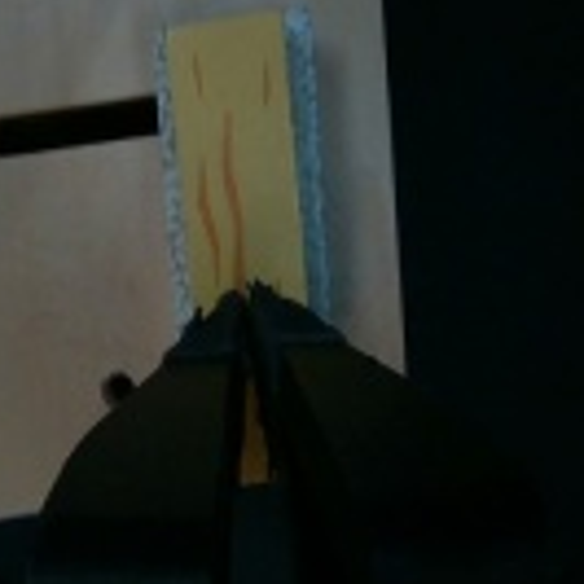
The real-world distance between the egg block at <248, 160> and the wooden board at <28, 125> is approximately seven centimetres.
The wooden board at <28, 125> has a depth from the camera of seventeen centimetres.
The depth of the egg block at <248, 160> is fourteen centimetres.
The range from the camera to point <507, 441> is thirty-two centimetres.
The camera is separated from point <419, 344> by thirty-one centimetres.
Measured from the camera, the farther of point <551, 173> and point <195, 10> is point <551, 173>.
